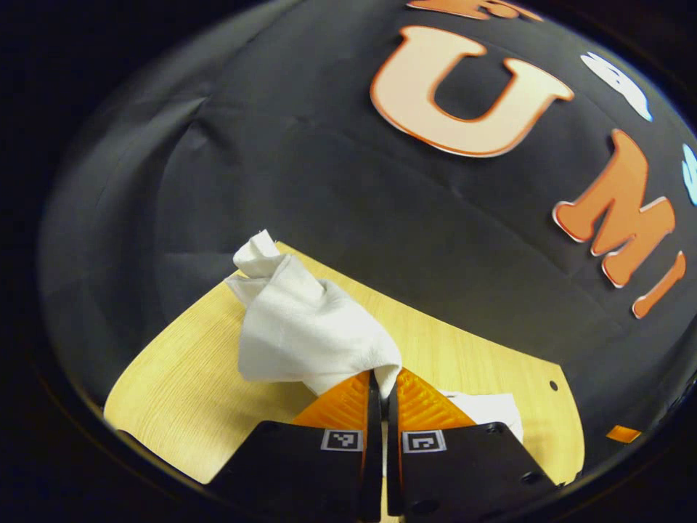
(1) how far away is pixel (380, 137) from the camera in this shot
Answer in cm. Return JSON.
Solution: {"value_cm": 37.0}
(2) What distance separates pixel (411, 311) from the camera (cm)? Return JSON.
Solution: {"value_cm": 58.8}
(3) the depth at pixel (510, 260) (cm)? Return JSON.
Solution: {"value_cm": 39.6}
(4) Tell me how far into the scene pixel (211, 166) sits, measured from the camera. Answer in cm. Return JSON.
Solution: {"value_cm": 44.7}
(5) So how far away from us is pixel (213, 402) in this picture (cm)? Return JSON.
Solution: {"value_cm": 23.4}
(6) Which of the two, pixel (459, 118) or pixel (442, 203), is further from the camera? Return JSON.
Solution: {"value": "pixel (442, 203)"}
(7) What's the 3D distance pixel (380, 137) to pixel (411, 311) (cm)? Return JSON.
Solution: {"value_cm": 47.9}
